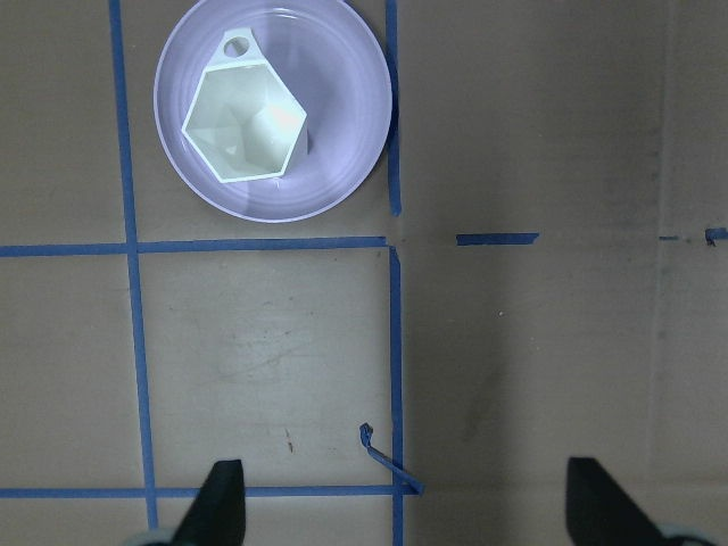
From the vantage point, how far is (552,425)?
50.0 cm

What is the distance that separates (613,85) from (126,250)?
46.1 cm

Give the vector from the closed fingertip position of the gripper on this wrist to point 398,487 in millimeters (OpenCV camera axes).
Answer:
(18, 148, 350)

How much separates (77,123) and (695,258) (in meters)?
0.570

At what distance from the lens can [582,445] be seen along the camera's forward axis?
502 mm

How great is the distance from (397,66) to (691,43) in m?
0.254

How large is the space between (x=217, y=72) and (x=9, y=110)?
0.243 meters

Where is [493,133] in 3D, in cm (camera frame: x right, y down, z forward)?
(11.2, -12.5, 46.7)

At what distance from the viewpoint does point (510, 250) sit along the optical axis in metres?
0.480

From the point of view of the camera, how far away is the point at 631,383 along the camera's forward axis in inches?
19.40

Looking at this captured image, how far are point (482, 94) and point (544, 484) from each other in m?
0.369

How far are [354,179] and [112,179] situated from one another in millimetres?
222

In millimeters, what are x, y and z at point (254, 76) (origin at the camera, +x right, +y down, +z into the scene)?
(-82, -145, 385)

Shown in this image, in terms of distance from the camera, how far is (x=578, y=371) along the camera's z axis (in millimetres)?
493

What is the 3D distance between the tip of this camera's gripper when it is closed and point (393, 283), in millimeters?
330

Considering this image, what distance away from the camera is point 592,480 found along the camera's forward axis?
0.430 feet

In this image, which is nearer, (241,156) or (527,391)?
(241,156)

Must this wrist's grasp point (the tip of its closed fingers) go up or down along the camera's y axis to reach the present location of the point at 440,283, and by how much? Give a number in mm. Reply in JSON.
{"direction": "up", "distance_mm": 50}

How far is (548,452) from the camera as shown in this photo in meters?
0.503

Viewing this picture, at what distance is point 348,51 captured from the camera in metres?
0.455

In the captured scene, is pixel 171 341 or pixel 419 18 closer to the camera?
pixel 419 18

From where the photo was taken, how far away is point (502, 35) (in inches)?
17.96

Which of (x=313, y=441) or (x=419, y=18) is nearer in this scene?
(x=419, y=18)

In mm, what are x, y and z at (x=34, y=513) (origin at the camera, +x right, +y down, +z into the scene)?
(-331, 238, 523)

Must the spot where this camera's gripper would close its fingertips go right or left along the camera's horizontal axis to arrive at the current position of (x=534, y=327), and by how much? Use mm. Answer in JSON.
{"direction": "right", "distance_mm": 142}
